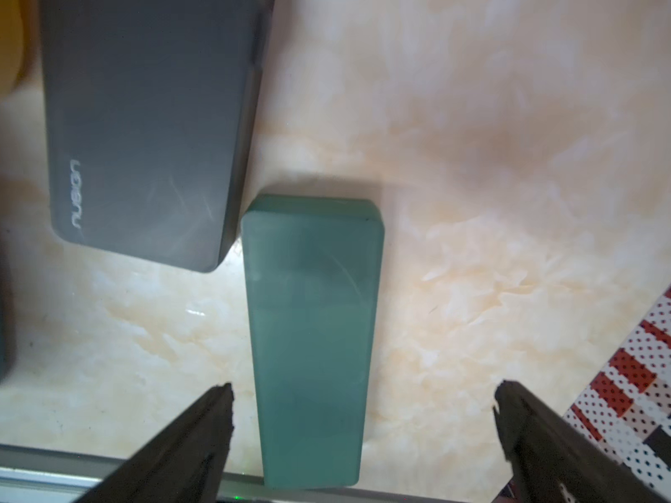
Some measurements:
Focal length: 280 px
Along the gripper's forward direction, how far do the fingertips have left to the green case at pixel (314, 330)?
about 2.2 inches
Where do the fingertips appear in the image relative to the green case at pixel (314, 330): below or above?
below
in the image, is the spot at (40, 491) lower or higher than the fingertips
lower
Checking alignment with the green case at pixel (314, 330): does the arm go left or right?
left
